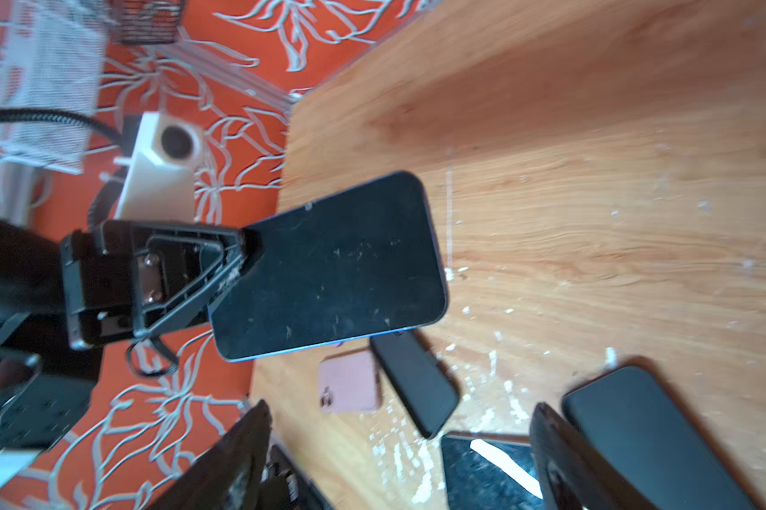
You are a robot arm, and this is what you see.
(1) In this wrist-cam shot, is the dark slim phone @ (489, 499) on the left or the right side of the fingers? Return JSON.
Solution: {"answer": "right"}
